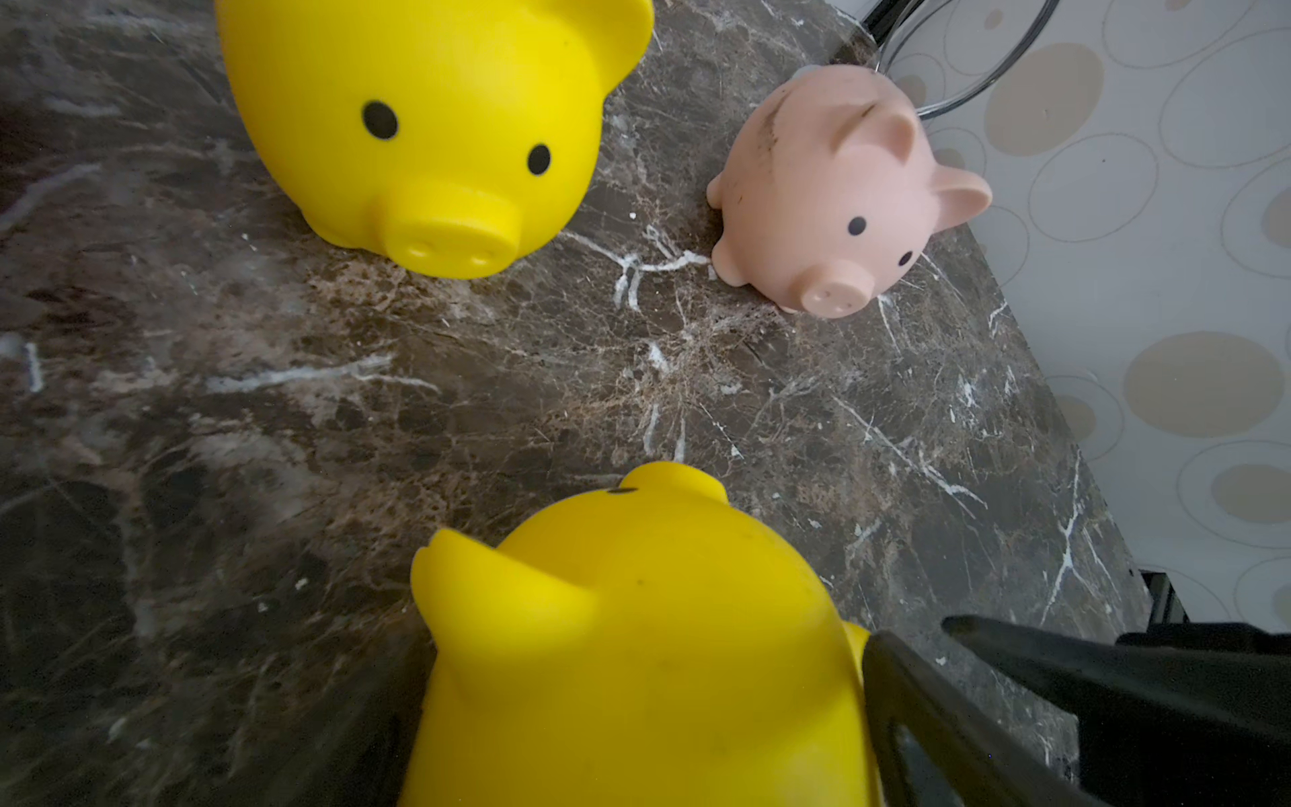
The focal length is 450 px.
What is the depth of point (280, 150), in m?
0.109
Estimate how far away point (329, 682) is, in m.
0.122
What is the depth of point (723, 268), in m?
0.260
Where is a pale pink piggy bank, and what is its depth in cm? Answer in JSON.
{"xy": [831, 194], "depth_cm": 19.8}
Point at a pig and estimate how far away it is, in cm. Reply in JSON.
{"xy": [423, 113], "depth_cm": 10.2}
